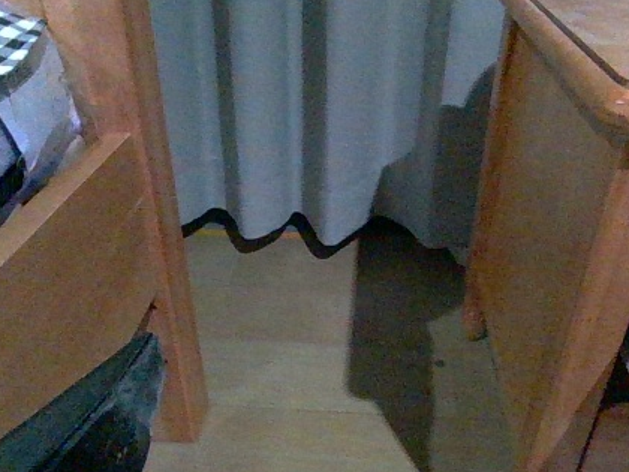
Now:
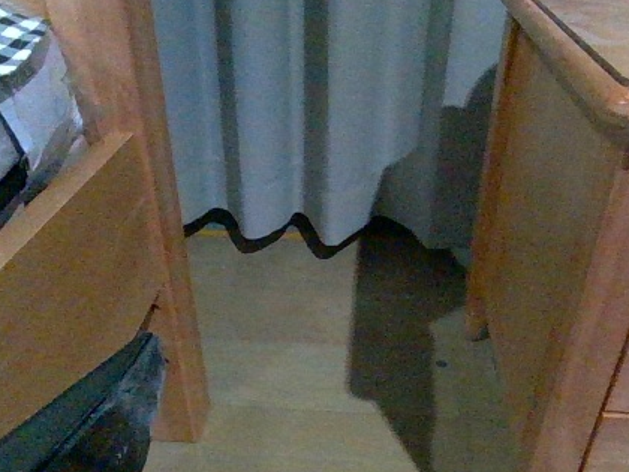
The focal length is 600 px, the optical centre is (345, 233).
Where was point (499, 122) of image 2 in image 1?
[497, 121]
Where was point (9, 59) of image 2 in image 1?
[6, 59]
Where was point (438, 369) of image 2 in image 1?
[436, 369]
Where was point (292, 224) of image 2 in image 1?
[291, 223]
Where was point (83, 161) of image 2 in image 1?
[80, 161]
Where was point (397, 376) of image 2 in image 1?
[396, 376]
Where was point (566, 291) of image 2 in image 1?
[564, 291]
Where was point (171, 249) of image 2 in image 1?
[169, 249]
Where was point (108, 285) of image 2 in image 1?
[106, 285]
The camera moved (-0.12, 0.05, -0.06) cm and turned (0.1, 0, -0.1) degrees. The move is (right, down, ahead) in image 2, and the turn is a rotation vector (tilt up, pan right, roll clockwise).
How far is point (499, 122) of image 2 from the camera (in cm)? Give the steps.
Same point in image 1: (497, 121)
Lens distortion: small
Corrected for the turn = (497, 121) rotated by (-0.1, 0, 0.1) degrees = (497, 122)
Shift in x = 497 − 499 = -2 px, too small to triangulate
Depth by eye ≈ 65.2 cm
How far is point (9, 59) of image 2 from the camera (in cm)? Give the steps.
Same point in image 1: (6, 59)
Lens distortion: small
Corrected for the turn = (6, 59) rotated by (-0.1, 0, 0.1) degrees = (6, 60)
Shift in x = 6 − 9 = -3 px, too small to triangulate
Depth by eye ≈ 36.5 cm
